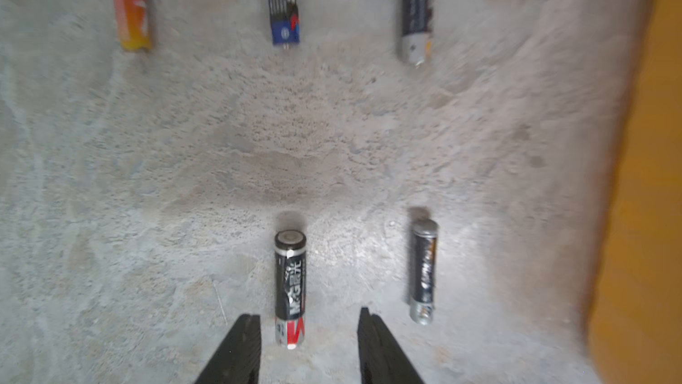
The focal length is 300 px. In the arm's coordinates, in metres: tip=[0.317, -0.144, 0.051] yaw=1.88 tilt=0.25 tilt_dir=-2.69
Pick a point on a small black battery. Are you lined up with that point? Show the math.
Small black battery: at (291, 266)
Spot straight below the gripper: (316, 252)
Gap right in the image ≈ -0.009 m
Gap up in the image ≈ 0.000 m
Image right, in the arm's axes = (cos(yaw), sin(yaw)) = (cos(1.88), sin(1.88)) = (-0.304, 0.953)
Image up, in the arm's axes = (-sin(yaw), cos(yaw)) = (-0.953, -0.304)
Move = gap right * image right + gap up * image up = -0.009 * (-0.304, 0.953) + 0.000 * (-0.953, -0.304) = (0.003, -0.009) m
Target = tip + move = (0.317, -0.144) + (0.003, -0.009) = (0.320, -0.153) m
Distance to move = sqrt(0.003^2 + (-0.009)^2) = 0.009 m
Lined up (within 0.02 m)? 0.009 < 0.02, so yes
